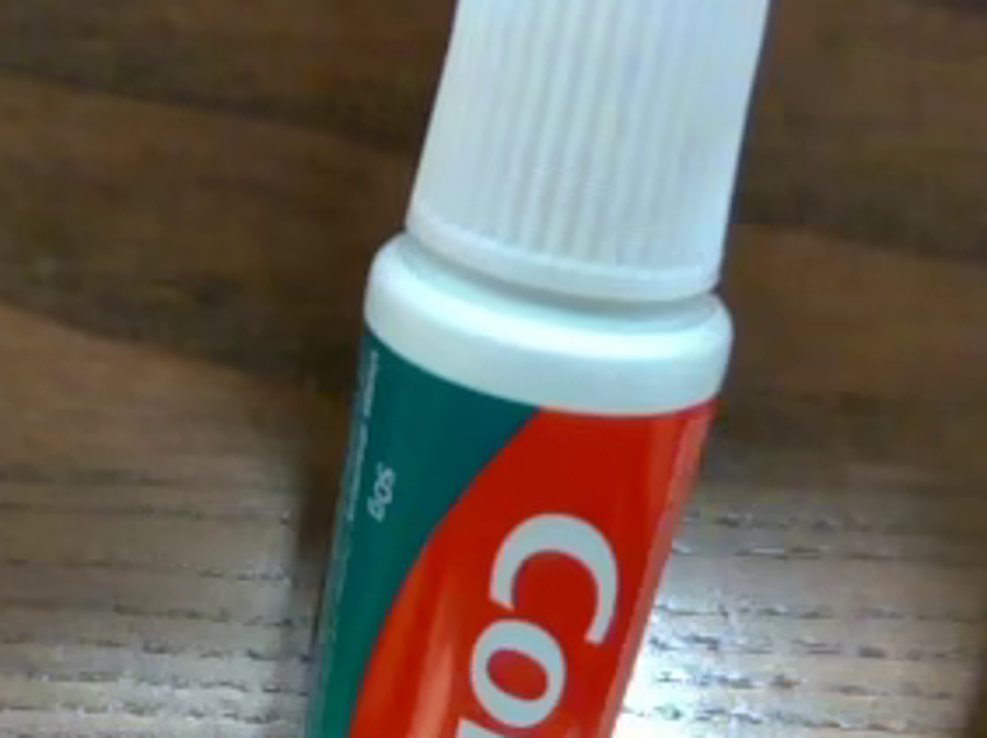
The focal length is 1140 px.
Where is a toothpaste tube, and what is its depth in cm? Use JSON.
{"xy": [544, 351], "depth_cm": 6.1}
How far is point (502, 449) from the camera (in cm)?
6.2
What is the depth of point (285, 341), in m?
0.081
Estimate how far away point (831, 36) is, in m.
0.072
